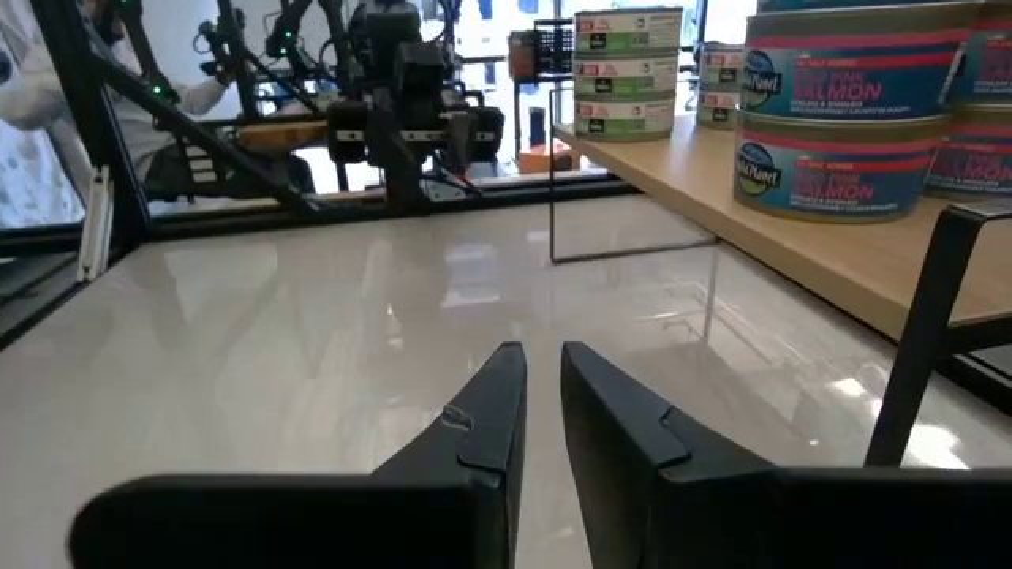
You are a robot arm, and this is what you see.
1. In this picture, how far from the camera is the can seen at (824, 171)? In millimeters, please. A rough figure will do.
218 mm
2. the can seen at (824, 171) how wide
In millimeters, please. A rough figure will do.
42 mm
